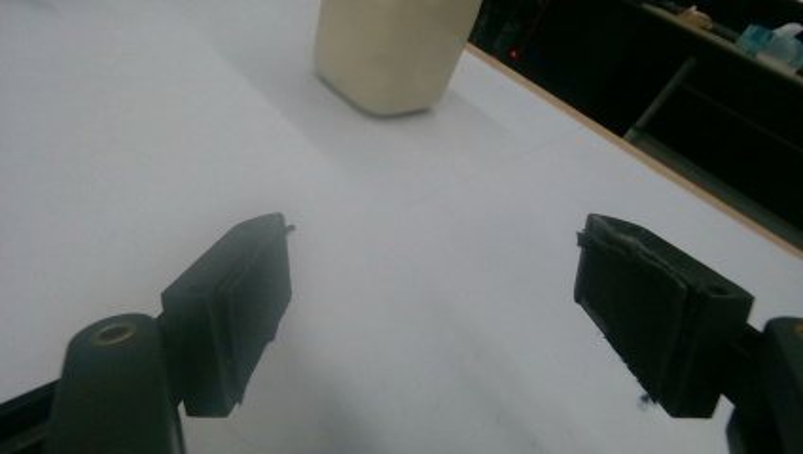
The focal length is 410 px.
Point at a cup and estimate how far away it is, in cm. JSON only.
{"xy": [394, 52], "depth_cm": 24.4}
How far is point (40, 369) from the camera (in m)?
0.11
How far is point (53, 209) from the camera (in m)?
0.15
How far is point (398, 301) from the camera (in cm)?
17.0
